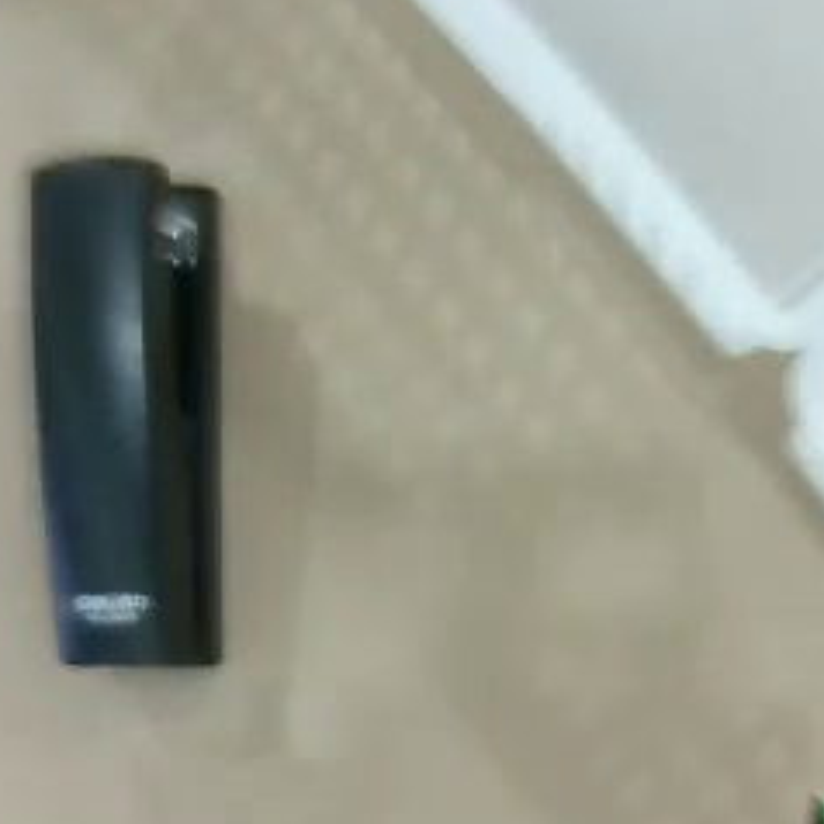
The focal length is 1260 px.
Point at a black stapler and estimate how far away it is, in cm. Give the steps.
Location: (122, 240)
Edge pixels: (123, 157), (128, 662)
Apparent span = √((128 − 123)² + (662 − 157)²) = 505 px
Actual span ≈ 11.0 cm
Depth = focal length × actual span / apparent span = 1260 × 11.0 / 505 = 27.4 cm
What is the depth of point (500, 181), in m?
0.30
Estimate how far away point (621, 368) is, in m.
0.29
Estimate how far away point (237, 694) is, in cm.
30.2
